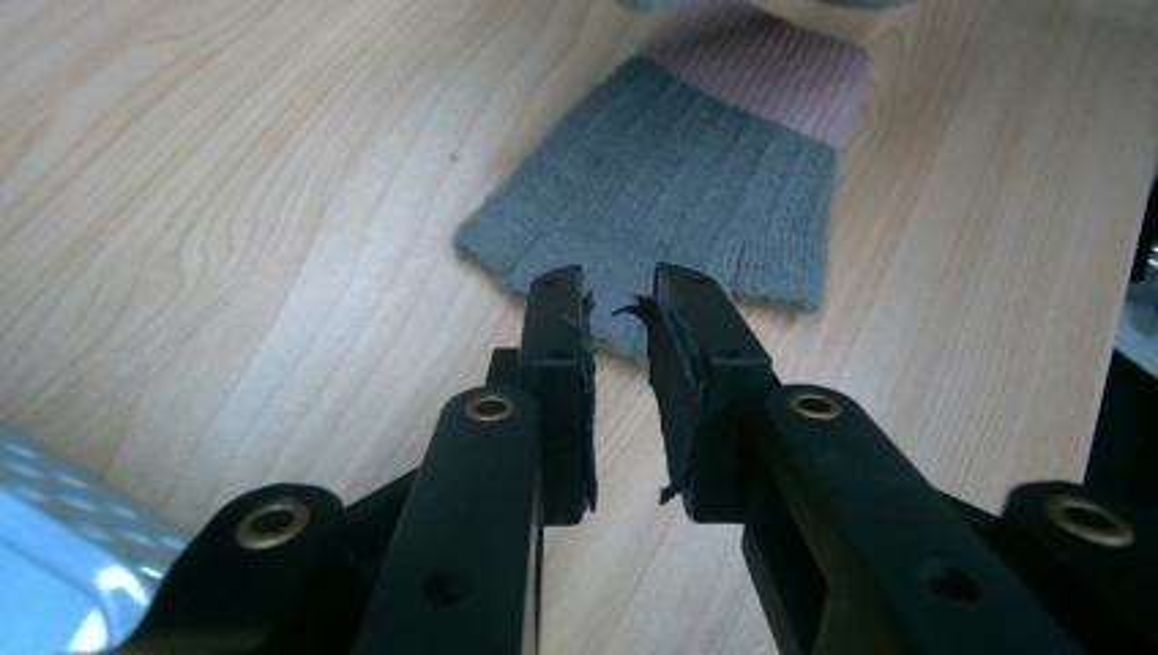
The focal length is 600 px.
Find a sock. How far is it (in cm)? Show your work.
Pixel: (681, 170)
Edge pixels: (596, 87), (817, 302)
Apparent span = sqrt((817 - 596)^2 + (302 - 87)^2) = 308 px
Physical span: about 11.4 cm
Distance = focal length * physical span / apparent span = 600 * 11.4 / 308 = 22.2 cm
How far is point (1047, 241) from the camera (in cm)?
22.5
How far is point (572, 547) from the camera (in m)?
0.166
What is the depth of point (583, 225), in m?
0.201
